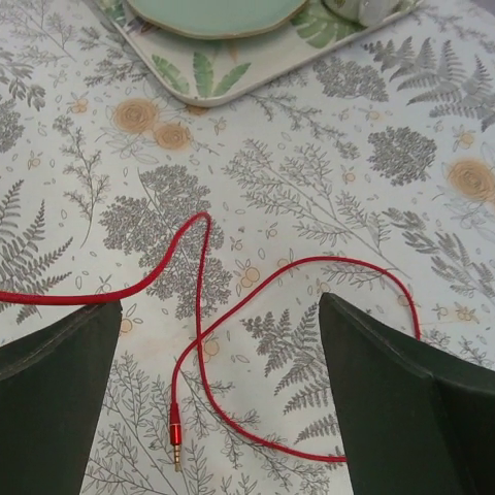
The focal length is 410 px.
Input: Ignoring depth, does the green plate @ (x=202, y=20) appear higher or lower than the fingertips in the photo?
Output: The green plate @ (x=202, y=20) is higher in the photo.
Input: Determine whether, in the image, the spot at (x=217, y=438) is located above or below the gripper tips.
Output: In the image, the spot at (x=217, y=438) is below the gripper tips.
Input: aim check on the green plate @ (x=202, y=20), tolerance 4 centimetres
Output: yes
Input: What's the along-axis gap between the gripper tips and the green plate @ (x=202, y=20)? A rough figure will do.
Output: The approach depth from the fingertips to the green plate @ (x=202, y=20) is about 0.33 metres.
